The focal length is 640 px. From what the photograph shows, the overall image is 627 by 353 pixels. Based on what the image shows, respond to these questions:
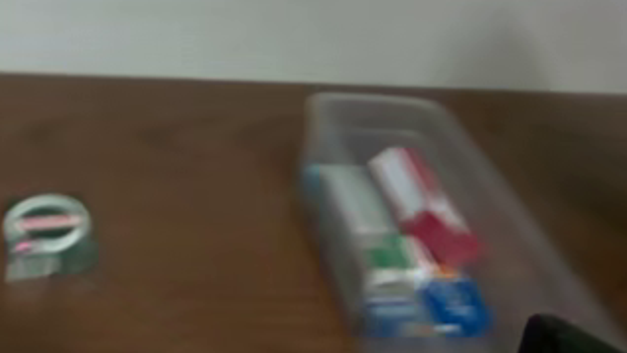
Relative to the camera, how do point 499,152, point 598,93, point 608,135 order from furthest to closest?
point 598,93
point 608,135
point 499,152

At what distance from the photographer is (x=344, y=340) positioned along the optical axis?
1.644ft

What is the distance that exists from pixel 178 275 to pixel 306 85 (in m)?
0.344

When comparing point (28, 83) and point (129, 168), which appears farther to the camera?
point (28, 83)

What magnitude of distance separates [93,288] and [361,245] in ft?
0.657

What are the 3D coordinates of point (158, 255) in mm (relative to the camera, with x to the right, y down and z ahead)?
(-124, 63, 503)

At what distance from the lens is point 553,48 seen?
0.873 metres

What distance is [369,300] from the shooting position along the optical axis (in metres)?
0.485

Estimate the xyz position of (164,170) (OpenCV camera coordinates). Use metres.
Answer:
(-0.138, -0.005, 0.579)

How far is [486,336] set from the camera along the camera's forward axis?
1.799ft

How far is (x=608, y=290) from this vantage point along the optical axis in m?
0.645

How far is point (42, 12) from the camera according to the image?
23.06 inches

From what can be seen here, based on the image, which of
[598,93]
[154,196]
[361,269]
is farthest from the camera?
[598,93]

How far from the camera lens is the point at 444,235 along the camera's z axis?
513 millimetres

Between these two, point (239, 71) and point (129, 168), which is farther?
point (239, 71)

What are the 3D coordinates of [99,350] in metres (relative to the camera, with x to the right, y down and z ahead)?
(-0.145, 0.118, 0.424)

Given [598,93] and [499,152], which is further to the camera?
[598,93]

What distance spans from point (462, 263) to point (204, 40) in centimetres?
34.4

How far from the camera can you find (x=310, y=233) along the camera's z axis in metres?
0.575

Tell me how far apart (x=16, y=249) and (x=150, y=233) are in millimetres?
116

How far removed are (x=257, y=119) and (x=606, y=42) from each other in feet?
1.656

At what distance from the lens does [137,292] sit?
468 millimetres

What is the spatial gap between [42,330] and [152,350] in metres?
0.077
